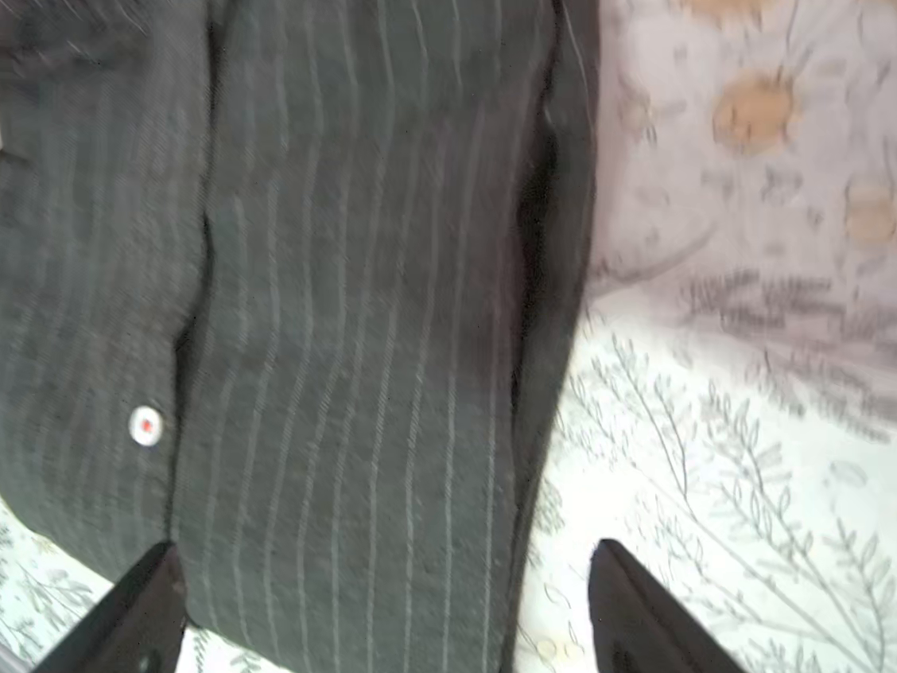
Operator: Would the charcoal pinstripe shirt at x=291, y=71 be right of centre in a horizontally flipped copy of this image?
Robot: yes
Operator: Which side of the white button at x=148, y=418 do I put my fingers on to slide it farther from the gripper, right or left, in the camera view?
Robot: right
